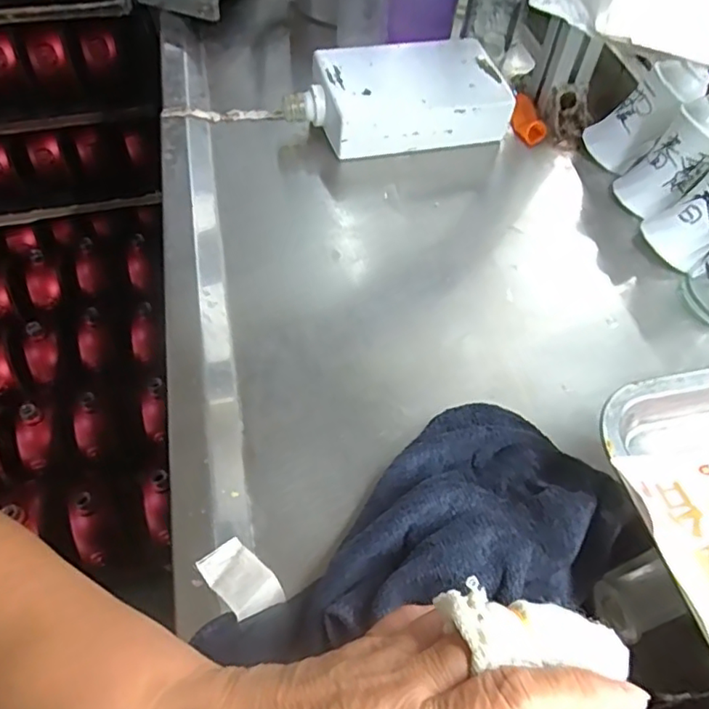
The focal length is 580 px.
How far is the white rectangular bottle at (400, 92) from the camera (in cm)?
56.7
